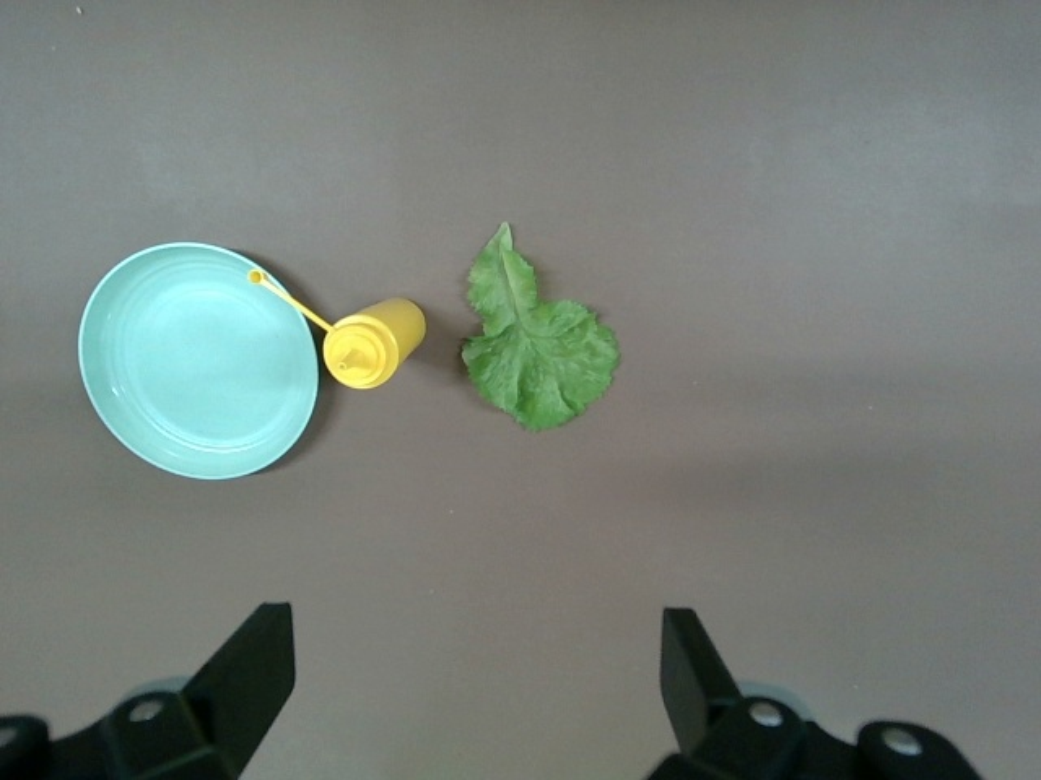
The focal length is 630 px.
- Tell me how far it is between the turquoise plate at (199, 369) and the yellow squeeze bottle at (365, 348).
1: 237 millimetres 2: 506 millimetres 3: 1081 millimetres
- 1
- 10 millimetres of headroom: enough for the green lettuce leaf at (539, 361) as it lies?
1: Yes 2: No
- 2
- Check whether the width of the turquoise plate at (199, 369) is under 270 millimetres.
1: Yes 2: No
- 1
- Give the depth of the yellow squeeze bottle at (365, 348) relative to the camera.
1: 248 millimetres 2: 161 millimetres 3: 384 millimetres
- 3
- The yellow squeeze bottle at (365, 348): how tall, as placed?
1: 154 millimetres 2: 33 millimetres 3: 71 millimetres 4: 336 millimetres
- 1
